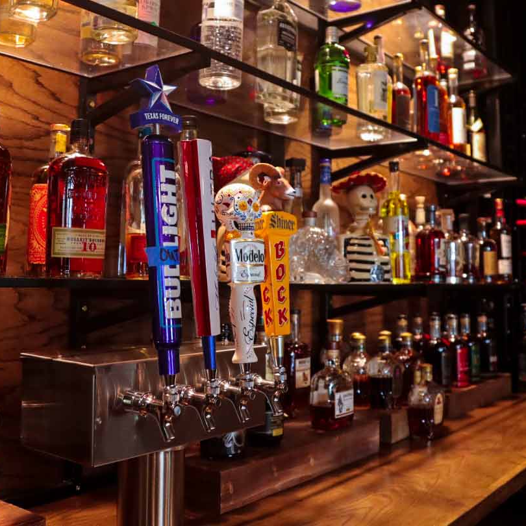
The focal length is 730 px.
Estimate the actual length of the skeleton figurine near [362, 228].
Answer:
Around 27 cm.
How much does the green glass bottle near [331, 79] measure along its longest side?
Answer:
Around 24 cm.
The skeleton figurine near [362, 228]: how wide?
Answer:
Around 12 cm.
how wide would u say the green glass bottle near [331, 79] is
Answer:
Around 7 cm.
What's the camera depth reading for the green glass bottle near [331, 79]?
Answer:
Around 172 cm.
